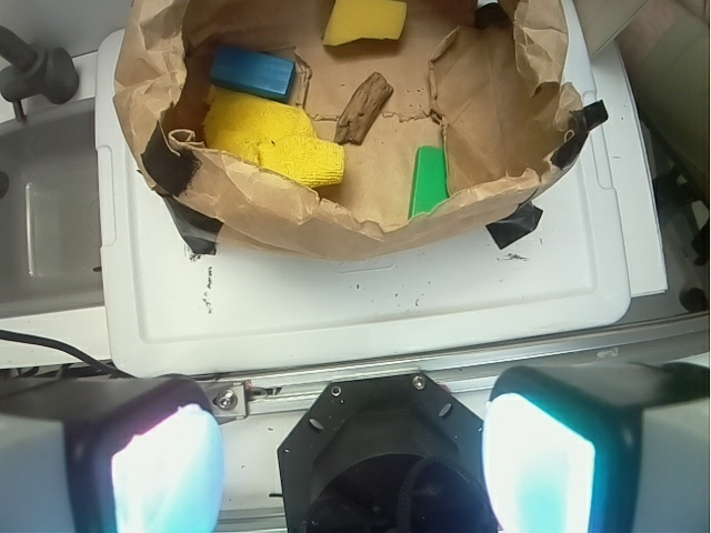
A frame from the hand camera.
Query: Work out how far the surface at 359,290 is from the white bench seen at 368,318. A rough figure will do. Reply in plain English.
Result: Estimated: 23 millimeters.
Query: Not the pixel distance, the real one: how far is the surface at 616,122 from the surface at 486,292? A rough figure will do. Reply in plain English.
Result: roughly 183 millimeters
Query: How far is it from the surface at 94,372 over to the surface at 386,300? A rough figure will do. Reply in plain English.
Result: 247 millimeters or so.
